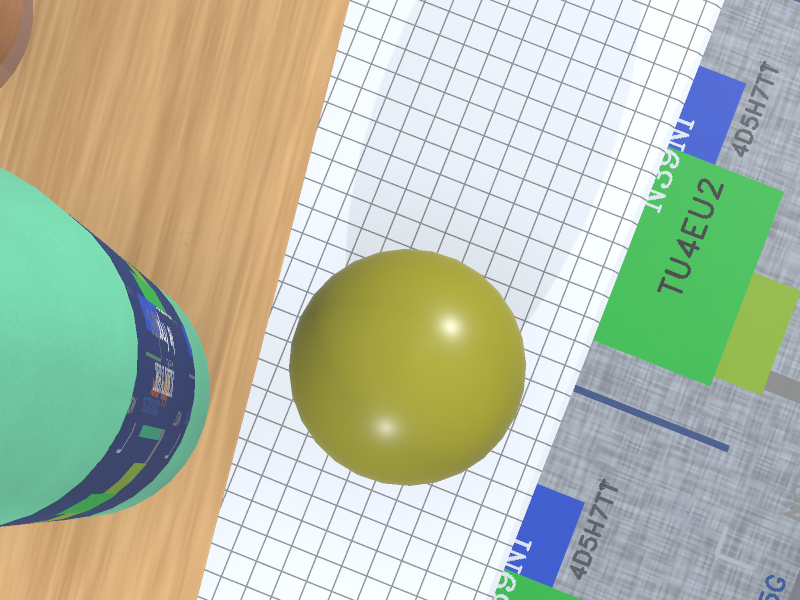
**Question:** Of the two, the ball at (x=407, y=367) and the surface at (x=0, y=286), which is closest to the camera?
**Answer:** the surface at (x=0, y=286)

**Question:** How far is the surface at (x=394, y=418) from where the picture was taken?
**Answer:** about 483 mm

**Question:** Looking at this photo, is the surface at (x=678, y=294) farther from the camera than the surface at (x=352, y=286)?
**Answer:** yep

